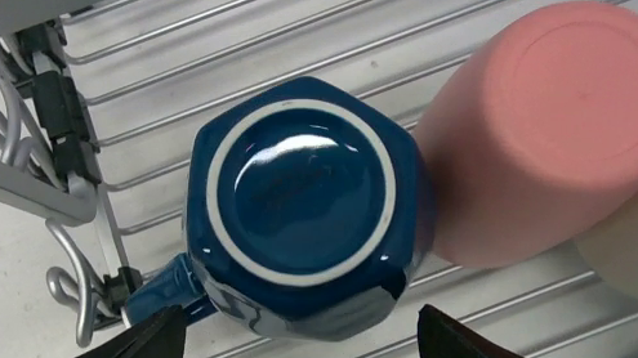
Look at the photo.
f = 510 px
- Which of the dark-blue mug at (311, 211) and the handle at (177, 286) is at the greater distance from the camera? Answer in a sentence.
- As for the dark-blue mug at (311, 211) and the handle at (177, 286), the farther away is the handle.
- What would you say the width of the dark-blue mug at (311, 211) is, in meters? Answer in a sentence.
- A gripper closing on the dark-blue mug at (311, 211) needs an opening of about 0.061 meters.
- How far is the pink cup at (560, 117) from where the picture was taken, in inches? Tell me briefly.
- The pink cup at (560, 117) sits 5.1 inches from the camera.
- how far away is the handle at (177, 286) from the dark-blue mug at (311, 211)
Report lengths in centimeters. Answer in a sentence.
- The distance of the dark-blue mug at (311, 211) from the handle at (177, 286) is about 6.7 centimeters.
